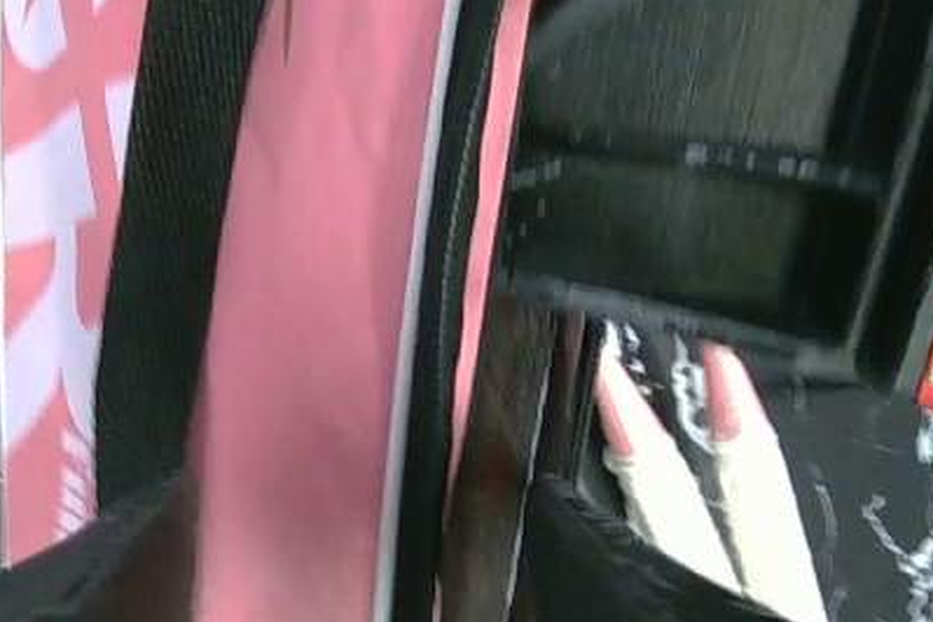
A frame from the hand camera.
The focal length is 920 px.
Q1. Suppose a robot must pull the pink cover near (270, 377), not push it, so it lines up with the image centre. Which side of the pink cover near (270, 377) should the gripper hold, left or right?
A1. Right.

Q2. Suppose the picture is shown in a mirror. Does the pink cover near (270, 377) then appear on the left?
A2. No.

